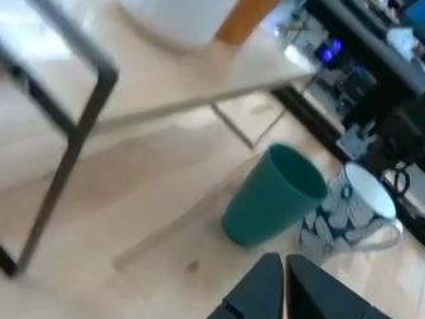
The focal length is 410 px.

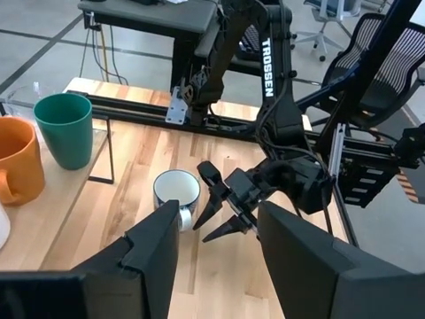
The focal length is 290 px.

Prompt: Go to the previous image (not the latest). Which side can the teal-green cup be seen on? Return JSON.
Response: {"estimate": "right"}

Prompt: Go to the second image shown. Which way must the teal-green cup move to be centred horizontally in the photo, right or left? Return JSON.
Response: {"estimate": "right"}

